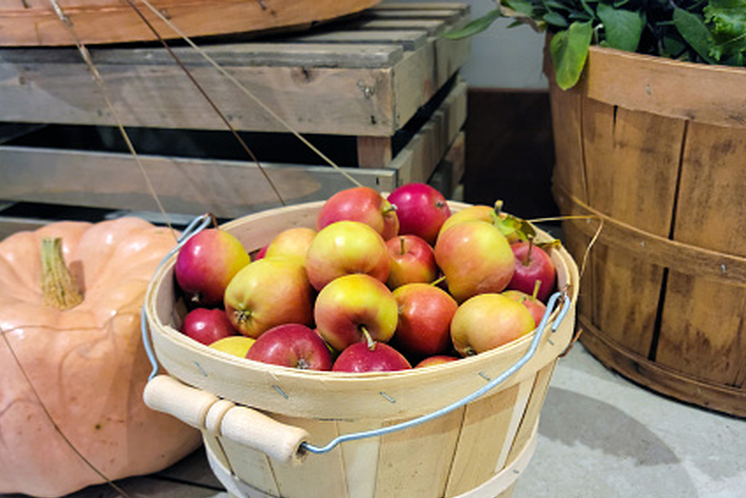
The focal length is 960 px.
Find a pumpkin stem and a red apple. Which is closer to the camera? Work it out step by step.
Pumpkin stem: pixel (57, 277), depth ~ 73.4 cm
Red apple: pixel (270, 296), depth ~ 63.9 cm
Compare the depths: 63.9 < 73.4
Closer to the camera: red apple
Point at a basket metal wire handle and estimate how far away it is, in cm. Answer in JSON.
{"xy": [282, 433], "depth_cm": 53.5}
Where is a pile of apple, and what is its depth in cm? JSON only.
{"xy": [368, 285], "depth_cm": 60.2}
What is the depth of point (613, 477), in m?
0.770
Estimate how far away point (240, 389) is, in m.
0.558
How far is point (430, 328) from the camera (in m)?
0.628
